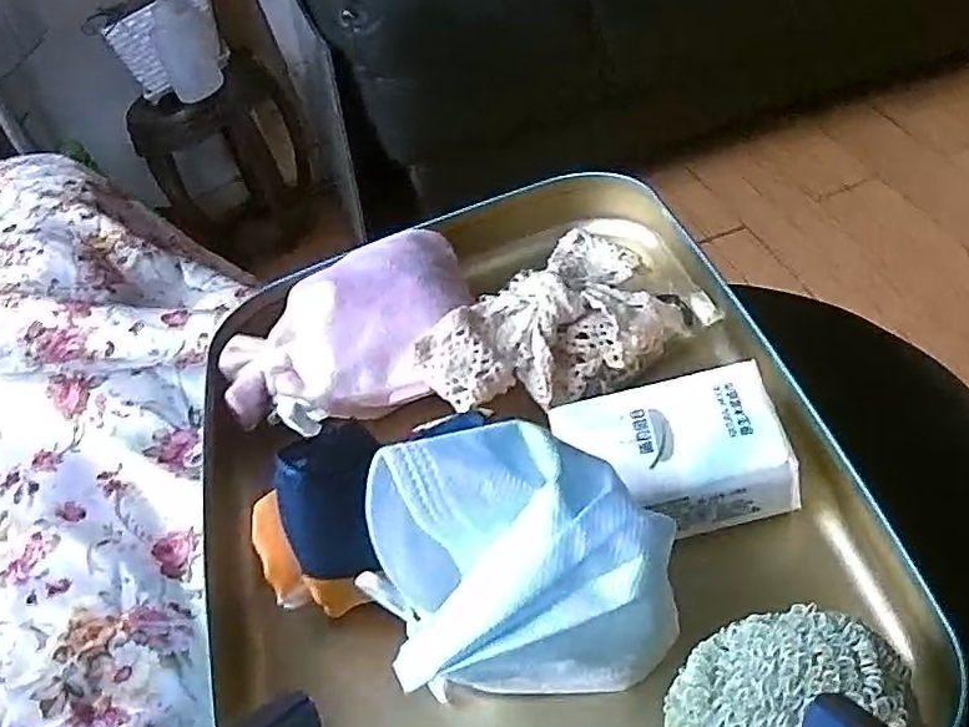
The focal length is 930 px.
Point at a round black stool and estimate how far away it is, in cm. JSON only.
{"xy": [906, 420], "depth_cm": 39.8}
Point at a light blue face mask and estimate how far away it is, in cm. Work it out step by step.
Pixel: (525, 572)
Opposite edges: (379, 562), (670, 553)
Span in pixels = sqrt((670 - 379)^2 + (562 - 553)^2) = 291 px
True span ≈ 7.6 cm
Distance from the camera = focal length * true span / span in pixels = 930 * 7.6 / 291 = 24.3 cm
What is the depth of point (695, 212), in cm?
99.4
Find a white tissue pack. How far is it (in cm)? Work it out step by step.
Pixel: (699, 449)
Opposite edges: (659, 382), (695, 534)
Span in pixels = sqrt((695 - 659)^2 + (534 - 382)^2) = 156 px
True span ≈ 5.1 cm
Distance from the camera = focal length * true span / span in pixels = 930 * 5.1 / 156 = 30.4 cm
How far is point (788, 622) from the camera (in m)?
0.22
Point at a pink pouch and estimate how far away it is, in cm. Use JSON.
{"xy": [338, 347], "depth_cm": 32.6}
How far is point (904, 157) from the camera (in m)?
0.99
